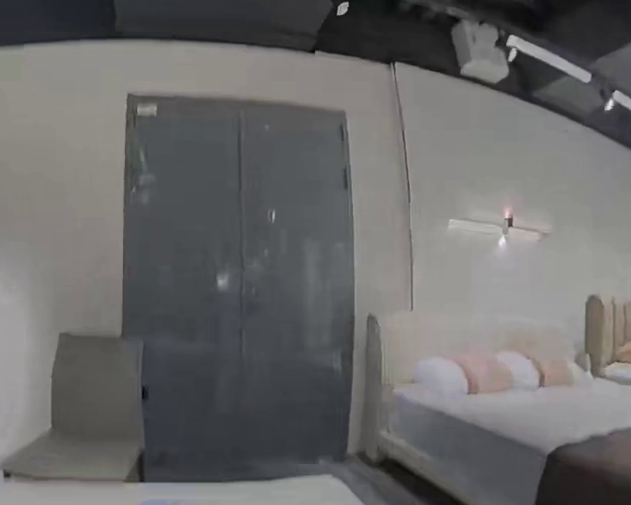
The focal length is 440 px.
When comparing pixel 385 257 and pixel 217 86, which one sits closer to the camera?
pixel 217 86

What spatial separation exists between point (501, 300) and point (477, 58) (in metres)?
1.928

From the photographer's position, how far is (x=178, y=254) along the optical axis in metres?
2.487

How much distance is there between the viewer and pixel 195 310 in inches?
97.94

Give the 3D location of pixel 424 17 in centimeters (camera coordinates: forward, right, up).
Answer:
(357.4, 107.5, 204.8)

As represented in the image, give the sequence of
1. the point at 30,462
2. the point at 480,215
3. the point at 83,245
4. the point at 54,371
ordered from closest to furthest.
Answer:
the point at 30,462, the point at 54,371, the point at 83,245, the point at 480,215

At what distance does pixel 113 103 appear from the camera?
244.5 centimetres

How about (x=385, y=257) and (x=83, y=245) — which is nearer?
(x=83, y=245)

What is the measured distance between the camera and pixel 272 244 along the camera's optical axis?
2.724 m

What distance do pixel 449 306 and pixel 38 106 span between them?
3.045m

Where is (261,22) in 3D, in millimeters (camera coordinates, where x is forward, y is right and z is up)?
(2731, -258, 1542)

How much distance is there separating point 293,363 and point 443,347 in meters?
0.994

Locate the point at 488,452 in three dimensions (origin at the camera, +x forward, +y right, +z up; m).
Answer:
(1.602, 0.746, -0.746)

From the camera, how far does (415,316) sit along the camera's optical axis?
2.821 m

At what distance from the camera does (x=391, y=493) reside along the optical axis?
2001mm

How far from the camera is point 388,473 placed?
89.22 inches

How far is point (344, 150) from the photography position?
3.015 meters

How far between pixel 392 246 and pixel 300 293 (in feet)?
2.472

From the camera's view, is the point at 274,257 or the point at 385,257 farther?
the point at 385,257

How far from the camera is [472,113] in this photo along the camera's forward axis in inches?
138.36

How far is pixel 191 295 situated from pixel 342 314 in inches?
38.74

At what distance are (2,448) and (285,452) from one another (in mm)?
1784

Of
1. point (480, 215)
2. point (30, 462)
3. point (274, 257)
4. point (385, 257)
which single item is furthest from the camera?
point (480, 215)
